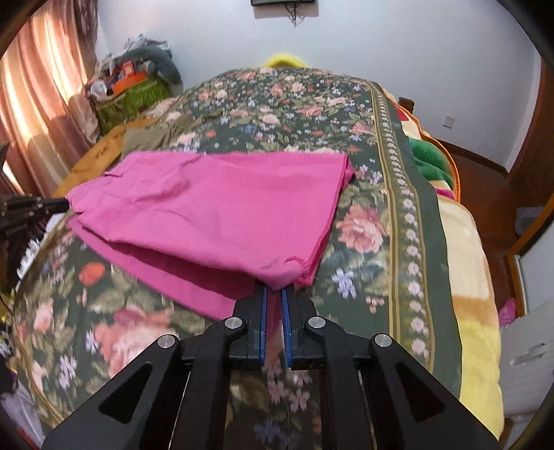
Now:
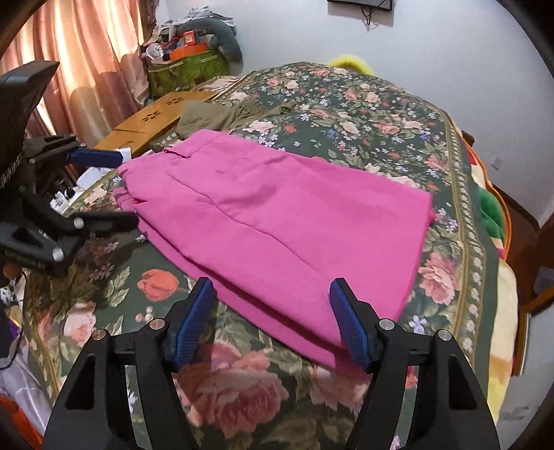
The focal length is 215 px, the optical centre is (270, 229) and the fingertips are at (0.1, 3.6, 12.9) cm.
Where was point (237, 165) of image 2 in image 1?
[157, 173]
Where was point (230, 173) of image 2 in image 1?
[151, 180]
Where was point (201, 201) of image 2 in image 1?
[123, 203]
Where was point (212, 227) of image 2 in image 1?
[129, 219]
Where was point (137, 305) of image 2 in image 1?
[77, 291]
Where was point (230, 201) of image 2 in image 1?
[144, 198]
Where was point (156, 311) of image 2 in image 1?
[89, 291]
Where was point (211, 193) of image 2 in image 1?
[131, 196]
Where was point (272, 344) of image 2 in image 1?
[173, 306]
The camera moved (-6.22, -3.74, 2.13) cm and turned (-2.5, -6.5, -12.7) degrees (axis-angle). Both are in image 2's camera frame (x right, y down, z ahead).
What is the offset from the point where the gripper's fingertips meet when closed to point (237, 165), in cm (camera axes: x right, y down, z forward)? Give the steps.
In image 1: (157, 173)
Lens distortion: too large to triangulate
Depth by eye: about 23.3 cm
Right of the camera: about -3.8 cm
Down from the camera: about -7.2 cm
Offset = (right, down, depth) - fingertips = (-3.8, -7.2, 23.3) - (0.1, 3.6, 12.9) = (-3.9, -10.8, 10.4) cm
Between the fingers? no
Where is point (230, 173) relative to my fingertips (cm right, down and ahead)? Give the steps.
In image 1: (151, 180)
Lens distortion: too large to triangulate
Depth by eye: about 22.0 cm
Right of the camera: about -4.3 cm
Down from the camera: about -5.9 cm
Offset = (right, down, depth) - fingertips = (-4.3, -5.9, 22.0) - (0.1, 3.6, 12.9) = (-4.4, -9.5, 9.1) cm
Between the fingers? no
